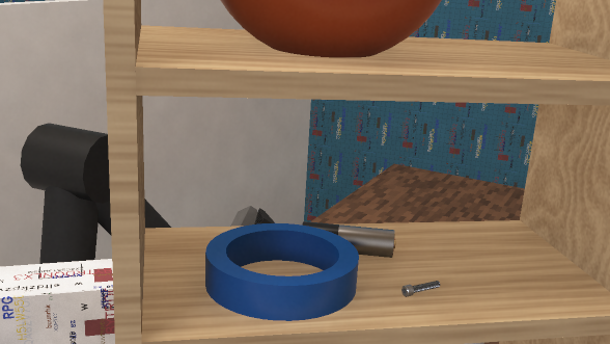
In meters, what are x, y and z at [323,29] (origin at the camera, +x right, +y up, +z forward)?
(0.010, 0.079, 0.405)

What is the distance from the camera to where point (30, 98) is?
3.668 feet

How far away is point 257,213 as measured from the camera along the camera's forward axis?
1143 mm

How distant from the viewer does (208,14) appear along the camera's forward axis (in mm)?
1499

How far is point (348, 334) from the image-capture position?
43.6 cm

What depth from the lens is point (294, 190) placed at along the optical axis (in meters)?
2.031

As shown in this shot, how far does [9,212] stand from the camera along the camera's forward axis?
3.674ft

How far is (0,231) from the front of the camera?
43.69 inches

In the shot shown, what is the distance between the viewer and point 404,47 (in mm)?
504

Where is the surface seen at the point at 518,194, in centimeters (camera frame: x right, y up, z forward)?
(52.2, -5.6, 174.9)

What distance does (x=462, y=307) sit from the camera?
18.59 inches

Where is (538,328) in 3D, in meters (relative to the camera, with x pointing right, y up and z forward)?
(0.153, -0.102, 0.463)

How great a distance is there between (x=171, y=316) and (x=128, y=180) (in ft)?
0.340
